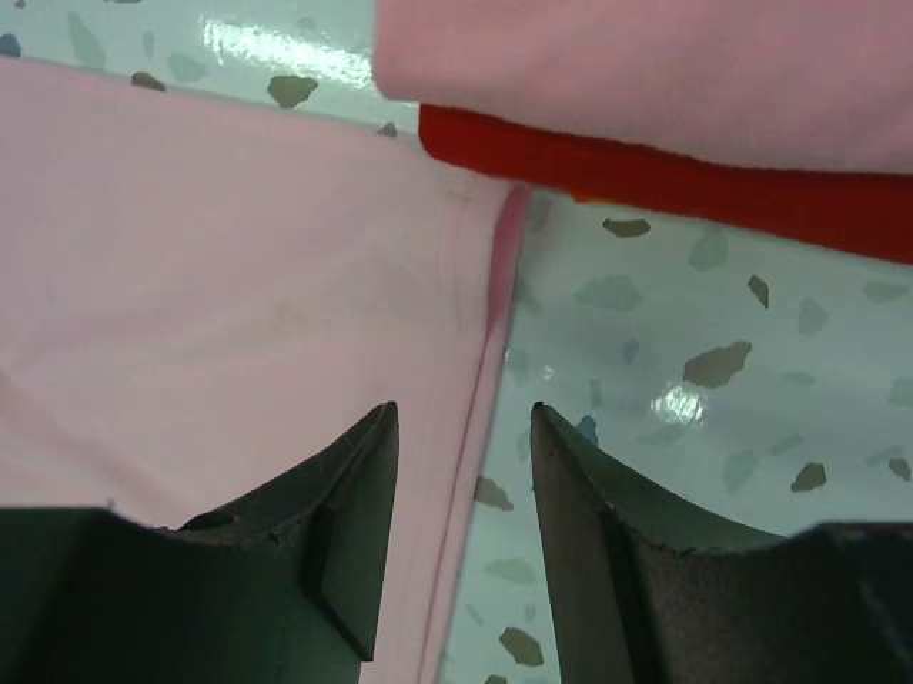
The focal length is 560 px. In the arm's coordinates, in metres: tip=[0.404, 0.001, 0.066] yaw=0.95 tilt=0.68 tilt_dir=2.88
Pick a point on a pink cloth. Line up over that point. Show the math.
Pink cloth: at (230, 277)
Where the gripper would land: (507, 363)
Offset right in the picture: about -0.114 m
Offset up in the picture: about 0.028 m
Picture right, in the arm's axes = (cos(yaw), sin(yaw)) = (cos(0.95), sin(0.95)) = (0.582, 0.813)
Picture up, in the arm's axes = (-sin(yaw), cos(yaw)) = (-0.813, 0.582)
Move = offset right * picture right + offset up * picture up = -0.114 * (0.582, 0.813) + 0.028 * (-0.813, 0.582) = (-0.089, -0.076) m
New position = tip + move = (0.404, 0.001) + (-0.089, -0.076) = (0.315, -0.075) m
Distance to move = sqrt((-0.089)^2 + (-0.076)^2) = 0.117 m
Lined up before moving (within 0.02 m)? 0.117 >= 0.02, so no
